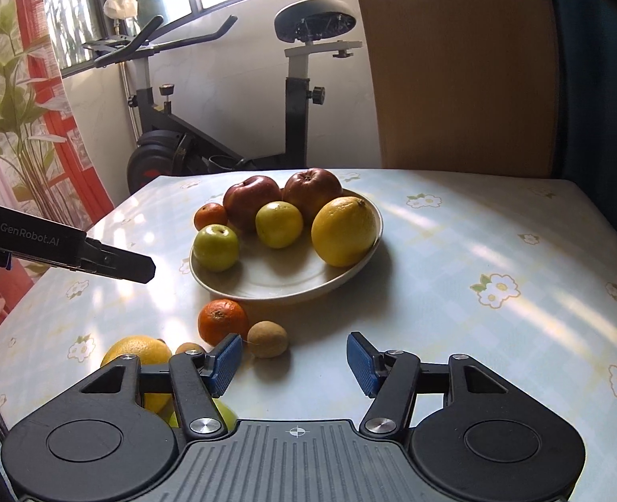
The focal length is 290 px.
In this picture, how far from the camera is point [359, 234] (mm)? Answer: Around 237 mm.
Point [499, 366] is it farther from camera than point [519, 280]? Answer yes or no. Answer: No.
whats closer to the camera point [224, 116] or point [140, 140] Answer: Point [140, 140] is nearer the lens.
